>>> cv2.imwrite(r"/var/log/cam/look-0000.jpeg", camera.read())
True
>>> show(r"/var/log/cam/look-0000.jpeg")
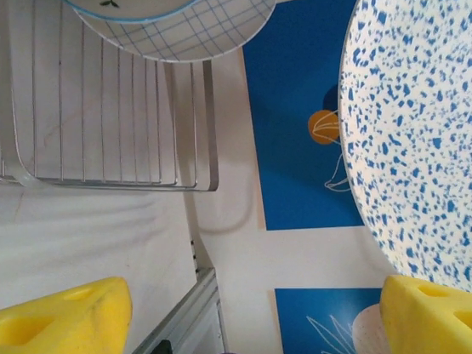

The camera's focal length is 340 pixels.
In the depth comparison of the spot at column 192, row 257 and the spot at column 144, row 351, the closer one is the spot at column 144, row 351.
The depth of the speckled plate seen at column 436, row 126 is 215 millimetres.
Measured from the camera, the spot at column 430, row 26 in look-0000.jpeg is 202 millimetres away.
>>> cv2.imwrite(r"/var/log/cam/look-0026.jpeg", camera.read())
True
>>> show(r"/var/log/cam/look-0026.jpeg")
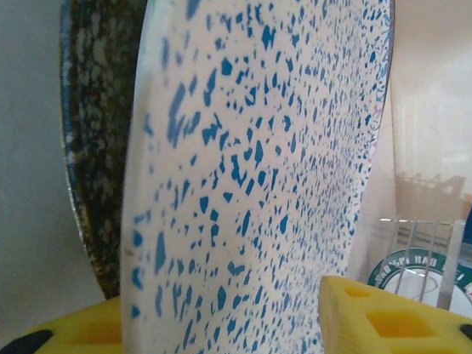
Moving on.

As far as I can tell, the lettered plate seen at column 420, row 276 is 474 millimetres from the camera.
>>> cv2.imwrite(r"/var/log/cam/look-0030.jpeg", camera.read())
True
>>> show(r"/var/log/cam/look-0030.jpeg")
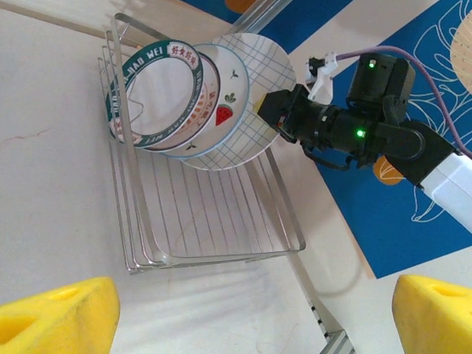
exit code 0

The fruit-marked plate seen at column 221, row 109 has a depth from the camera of 519 millimetres.
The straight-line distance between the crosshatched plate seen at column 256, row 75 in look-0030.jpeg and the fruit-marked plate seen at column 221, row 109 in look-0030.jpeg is 94 millimetres.
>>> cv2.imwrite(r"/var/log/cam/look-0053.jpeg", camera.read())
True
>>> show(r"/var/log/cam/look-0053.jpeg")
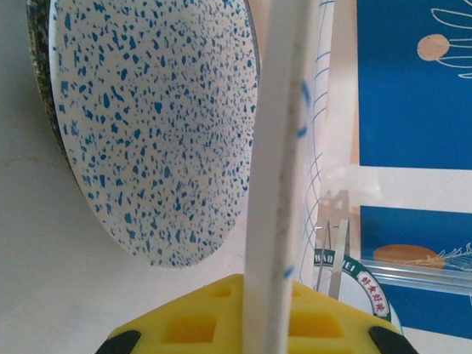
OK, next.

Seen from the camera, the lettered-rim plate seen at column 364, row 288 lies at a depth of 534 millimetres.
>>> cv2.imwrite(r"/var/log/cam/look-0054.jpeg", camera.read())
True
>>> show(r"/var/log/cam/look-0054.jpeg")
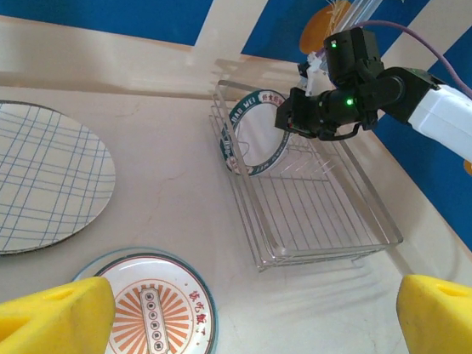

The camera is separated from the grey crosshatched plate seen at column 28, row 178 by 480 millimetres.
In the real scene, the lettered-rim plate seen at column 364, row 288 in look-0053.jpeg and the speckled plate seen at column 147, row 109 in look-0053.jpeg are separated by 479 millimetres, point to point.
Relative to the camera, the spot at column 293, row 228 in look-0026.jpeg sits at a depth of 152 millimetres.
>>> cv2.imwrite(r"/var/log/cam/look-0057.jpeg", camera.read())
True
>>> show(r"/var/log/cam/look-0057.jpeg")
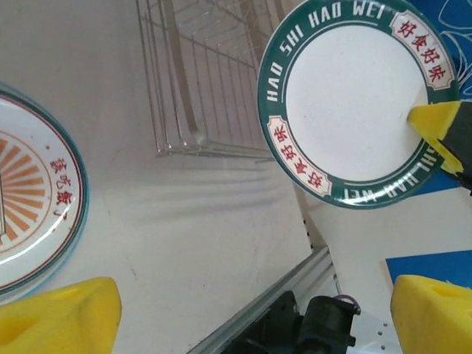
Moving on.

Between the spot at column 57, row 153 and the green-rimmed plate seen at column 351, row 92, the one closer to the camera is the green-rimmed plate seen at column 351, row 92.
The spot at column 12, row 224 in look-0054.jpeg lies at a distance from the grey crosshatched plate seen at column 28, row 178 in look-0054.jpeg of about 77 millimetres.
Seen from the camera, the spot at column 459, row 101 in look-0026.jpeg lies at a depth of 395 millimetres.
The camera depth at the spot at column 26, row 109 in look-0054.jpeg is 543 millimetres.
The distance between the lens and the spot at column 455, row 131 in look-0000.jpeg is 220 millimetres.
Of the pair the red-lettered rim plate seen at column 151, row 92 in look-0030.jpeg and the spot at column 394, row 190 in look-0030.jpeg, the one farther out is the spot at column 394, row 190 in look-0030.jpeg.
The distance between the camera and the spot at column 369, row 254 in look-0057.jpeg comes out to 743 millimetres.
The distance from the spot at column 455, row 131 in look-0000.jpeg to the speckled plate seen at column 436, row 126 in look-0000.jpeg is 18 millimetres.
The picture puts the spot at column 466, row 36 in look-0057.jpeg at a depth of 577 millimetres.
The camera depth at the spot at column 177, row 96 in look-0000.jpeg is 648 millimetres.
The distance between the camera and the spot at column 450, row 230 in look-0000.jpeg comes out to 216 millimetres.
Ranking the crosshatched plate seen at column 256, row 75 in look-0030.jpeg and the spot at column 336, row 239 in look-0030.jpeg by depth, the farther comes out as the spot at column 336, row 239 in look-0030.jpeg.
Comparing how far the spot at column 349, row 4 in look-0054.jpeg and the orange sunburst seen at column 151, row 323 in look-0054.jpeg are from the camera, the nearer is the orange sunburst seen at column 151, row 323 in look-0054.jpeg.
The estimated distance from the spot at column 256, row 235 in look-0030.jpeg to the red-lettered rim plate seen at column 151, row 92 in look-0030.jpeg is 340 millimetres.
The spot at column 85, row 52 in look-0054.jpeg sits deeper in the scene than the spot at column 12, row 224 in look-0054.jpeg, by 184 millimetres.
